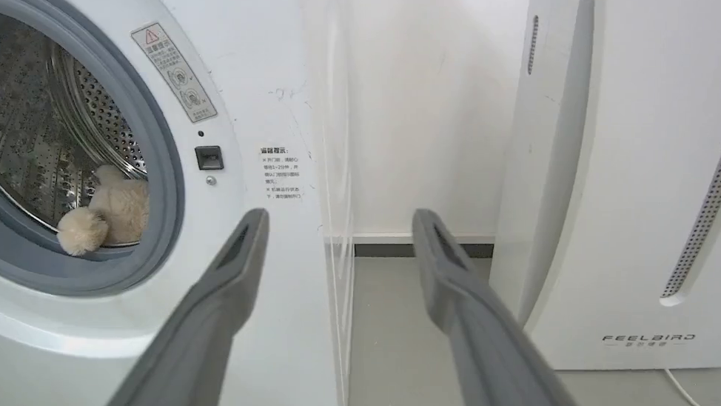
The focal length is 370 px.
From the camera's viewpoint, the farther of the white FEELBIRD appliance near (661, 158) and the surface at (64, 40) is the white FEELBIRD appliance near (661, 158).
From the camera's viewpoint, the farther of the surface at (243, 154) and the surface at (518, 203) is the surface at (518, 203).
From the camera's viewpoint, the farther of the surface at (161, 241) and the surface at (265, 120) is the surface at (161, 241).
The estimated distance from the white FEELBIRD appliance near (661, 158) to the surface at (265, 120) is 46.4 cm.
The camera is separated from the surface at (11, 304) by 41.4 cm.
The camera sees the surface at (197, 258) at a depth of 36.7 cm.
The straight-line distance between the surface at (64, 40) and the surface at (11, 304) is 36.0 cm.
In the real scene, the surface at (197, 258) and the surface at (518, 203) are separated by 49.9 cm, point to point.
